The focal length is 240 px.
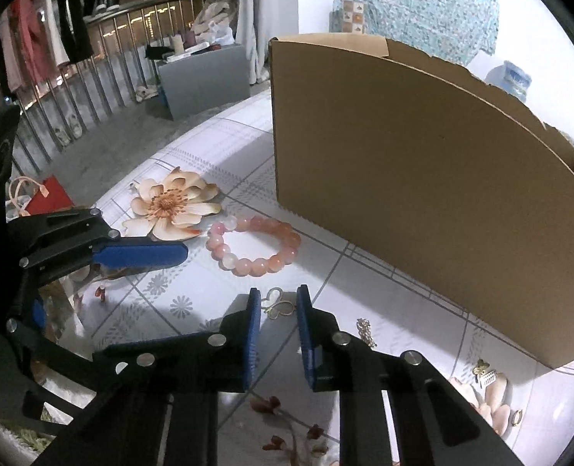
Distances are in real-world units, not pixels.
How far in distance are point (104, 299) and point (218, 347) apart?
0.379 feet

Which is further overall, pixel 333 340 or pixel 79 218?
pixel 79 218

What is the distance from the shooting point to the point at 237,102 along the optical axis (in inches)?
54.68

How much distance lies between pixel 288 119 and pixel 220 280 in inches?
3.92

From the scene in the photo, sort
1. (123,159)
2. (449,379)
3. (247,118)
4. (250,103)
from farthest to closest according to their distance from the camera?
(123,159), (250,103), (247,118), (449,379)

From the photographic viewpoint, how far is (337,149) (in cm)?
10.7

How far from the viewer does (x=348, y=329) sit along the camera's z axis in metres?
0.118

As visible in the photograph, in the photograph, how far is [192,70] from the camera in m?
1.075

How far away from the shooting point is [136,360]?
0.197ft

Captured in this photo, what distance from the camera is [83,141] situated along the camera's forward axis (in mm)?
1347

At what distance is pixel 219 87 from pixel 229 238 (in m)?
1.495

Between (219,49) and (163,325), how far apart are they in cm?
154.1

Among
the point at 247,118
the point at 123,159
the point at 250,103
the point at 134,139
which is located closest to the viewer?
the point at 247,118

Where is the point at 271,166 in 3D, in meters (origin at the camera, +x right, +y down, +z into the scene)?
(-0.013, -0.059, 0.203)

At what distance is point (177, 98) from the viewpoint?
1.169 m

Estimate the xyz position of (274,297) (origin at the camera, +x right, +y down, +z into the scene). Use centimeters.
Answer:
(-0.7, 3.6, 13.1)

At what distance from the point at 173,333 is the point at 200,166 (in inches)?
5.85

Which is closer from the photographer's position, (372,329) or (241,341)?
(241,341)

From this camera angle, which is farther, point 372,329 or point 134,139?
point 134,139

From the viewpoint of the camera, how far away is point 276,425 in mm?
87

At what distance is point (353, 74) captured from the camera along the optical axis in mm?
74

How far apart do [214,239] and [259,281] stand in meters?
0.045

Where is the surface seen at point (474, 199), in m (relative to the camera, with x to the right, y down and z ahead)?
(0.078, -0.014, 0.074)
